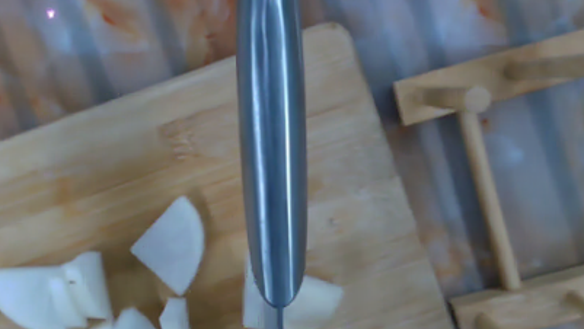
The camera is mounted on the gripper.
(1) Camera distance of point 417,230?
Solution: 12.3 inches
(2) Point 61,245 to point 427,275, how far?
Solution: 6.9 inches
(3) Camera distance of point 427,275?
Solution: 12.4 inches
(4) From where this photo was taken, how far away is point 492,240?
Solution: 12.7 inches
